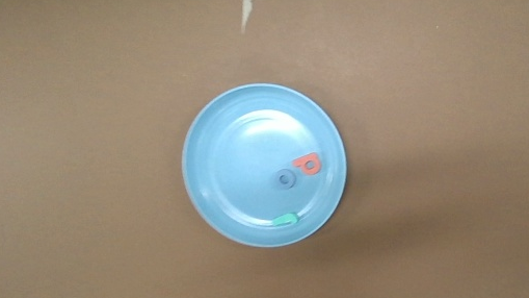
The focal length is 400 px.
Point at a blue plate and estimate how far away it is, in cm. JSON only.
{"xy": [265, 166], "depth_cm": 50.2}
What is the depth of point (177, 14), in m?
0.473
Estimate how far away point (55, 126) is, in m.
0.503
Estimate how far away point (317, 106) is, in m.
0.466
